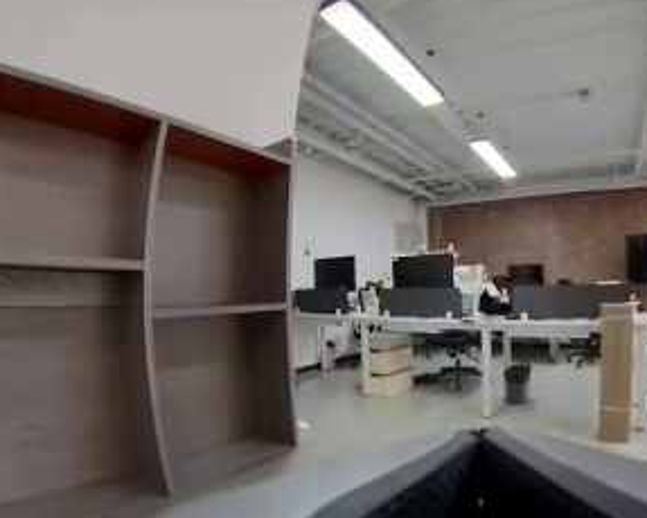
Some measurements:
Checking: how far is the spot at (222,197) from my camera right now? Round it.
Roughly 29 inches from the viewpoint.
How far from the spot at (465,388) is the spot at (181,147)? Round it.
It's about 129 inches.
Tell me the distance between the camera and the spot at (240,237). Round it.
The camera is 30 inches from the spot at (240,237).
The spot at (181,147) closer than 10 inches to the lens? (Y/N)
N
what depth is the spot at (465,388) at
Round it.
Depth: 120 inches.
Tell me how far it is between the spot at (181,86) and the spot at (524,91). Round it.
approx 126 inches
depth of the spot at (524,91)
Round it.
The depth is 106 inches.
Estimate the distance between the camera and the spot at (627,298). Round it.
Somewhere near 62 inches.
